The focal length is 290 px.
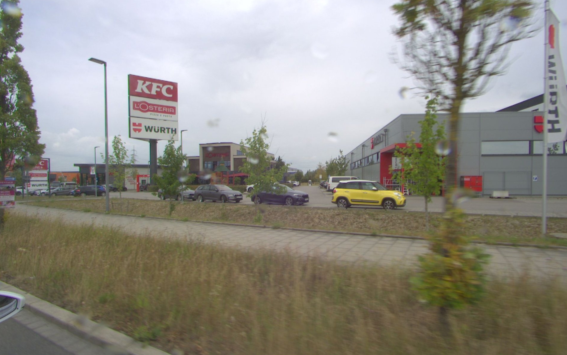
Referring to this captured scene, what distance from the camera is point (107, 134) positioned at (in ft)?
47.6

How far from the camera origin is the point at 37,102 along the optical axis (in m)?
9.84

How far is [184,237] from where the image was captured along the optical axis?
7705mm

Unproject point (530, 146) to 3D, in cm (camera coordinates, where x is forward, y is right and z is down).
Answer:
(2364, 1990, -238)

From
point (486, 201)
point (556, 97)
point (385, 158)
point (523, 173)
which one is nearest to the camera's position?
point (556, 97)

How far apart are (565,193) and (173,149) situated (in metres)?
30.0

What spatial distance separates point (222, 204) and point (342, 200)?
9829 mm

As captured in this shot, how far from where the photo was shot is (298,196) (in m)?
19.6

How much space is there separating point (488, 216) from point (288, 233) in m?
10.9

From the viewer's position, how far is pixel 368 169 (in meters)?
38.6

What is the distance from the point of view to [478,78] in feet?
8.02

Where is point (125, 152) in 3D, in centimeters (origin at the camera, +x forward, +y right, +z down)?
(2313, -1244, -192)

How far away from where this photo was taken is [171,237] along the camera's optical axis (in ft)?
25.5

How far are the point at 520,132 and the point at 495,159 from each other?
2850 millimetres

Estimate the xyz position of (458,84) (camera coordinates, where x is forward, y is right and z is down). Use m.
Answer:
(2.58, 1.53, -0.78)

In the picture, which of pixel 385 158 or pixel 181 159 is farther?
pixel 385 158

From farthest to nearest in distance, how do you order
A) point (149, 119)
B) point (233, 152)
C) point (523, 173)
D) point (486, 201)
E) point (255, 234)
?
point (233, 152) > point (149, 119) > point (523, 173) > point (486, 201) > point (255, 234)

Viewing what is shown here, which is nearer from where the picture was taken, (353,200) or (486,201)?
(353,200)

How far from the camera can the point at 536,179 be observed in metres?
23.4

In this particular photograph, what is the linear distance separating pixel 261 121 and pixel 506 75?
12935 mm

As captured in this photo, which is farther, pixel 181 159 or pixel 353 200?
pixel 181 159

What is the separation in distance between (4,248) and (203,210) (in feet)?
51.2

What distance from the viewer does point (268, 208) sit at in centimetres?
1896
